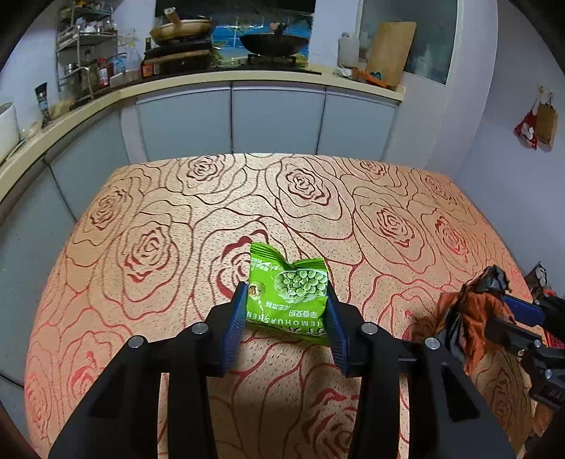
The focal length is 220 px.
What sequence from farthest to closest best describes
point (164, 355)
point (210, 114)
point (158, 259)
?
1. point (210, 114)
2. point (158, 259)
3. point (164, 355)

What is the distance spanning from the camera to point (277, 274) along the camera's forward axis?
11.8 cm

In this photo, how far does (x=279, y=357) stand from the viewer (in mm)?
126

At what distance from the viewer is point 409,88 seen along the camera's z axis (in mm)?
697

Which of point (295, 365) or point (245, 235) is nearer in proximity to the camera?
point (295, 365)

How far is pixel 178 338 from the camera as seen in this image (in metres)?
0.068

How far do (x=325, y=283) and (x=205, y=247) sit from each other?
0.119 m

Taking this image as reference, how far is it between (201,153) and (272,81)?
392 millimetres

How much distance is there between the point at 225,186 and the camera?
255mm

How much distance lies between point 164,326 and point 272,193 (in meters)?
0.179

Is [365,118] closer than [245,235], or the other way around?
[245,235]

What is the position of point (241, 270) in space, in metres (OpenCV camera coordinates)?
(-0.033, 0.033, 0.173)

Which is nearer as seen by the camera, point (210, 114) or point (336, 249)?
point (336, 249)

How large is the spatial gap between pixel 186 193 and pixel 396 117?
1012 mm

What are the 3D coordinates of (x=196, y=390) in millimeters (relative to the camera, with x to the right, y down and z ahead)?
(-25, 46, 46)

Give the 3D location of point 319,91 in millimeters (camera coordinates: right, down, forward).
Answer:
(143, -539, 716)

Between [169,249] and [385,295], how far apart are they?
0.639 feet

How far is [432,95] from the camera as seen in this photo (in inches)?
23.29

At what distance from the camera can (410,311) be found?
153 millimetres

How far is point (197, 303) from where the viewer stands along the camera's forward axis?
147mm

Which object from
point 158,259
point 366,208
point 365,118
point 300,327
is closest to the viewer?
point 300,327

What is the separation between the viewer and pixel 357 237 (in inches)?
8.31

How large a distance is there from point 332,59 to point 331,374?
151.6 cm
